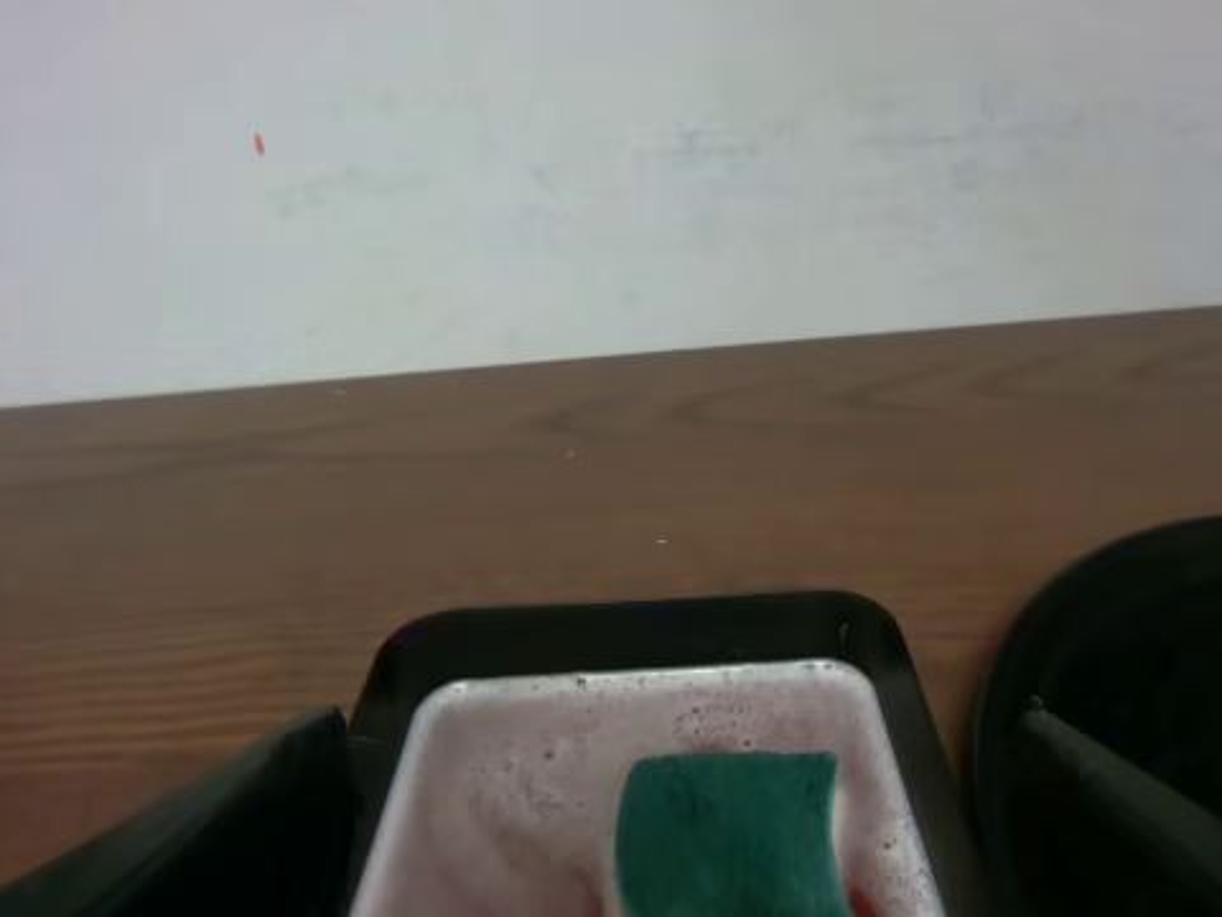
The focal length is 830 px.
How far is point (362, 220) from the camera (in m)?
0.536
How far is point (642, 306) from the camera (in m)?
0.587
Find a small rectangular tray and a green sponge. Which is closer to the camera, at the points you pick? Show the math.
Small rectangular tray: pixel (622, 638), depth ≈ 31.7 cm
Green sponge: pixel (731, 821), depth ≈ 23.7 cm
Compare the depths: 23.7 < 31.7
Closer to the camera: green sponge
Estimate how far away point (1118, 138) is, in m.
0.570
